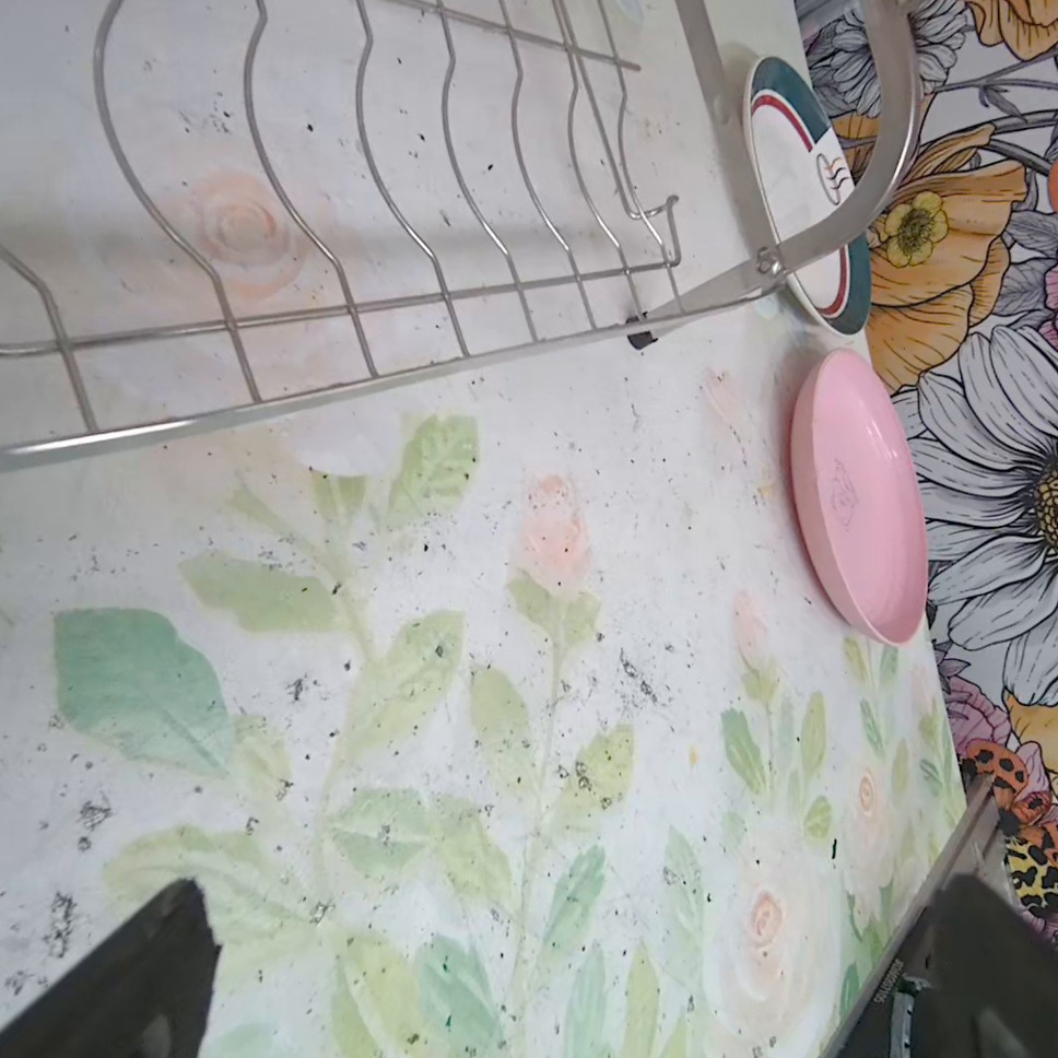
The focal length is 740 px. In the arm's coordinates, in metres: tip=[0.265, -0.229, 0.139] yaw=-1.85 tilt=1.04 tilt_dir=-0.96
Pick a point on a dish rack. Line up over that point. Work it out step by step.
Dish rack: at (308, 222)
Spot straight below the gripper: (182, 825)
Gap right in the picture ≈ 0.018 m
Gap up in the picture ≈ 0.174 m
Picture right, in the arm's axes = (cos(yaw), sin(yaw)) = (cos(-1.85), sin(-1.85)) = (-0.276, -0.961)
Picture up, in the arm's axes = (-sin(yaw), cos(yaw)) = (0.961, -0.276)
Move = gap right * picture right + gap up * picture up = 0.018 * (-0.276, -0.961) + 0.174 * (0.961, -0.276) = (0.162, -0.065) m
Goal = tip + move = (0.265, -0.229) + (0.162, -0.065) = (0.427, -0.294) m
Distance to move = sqrt(0.162^2 + (-0.065)^2) = 0.175 m
Lined up before moving (within 0.02 m)? 0.175 >= 0.02, so no
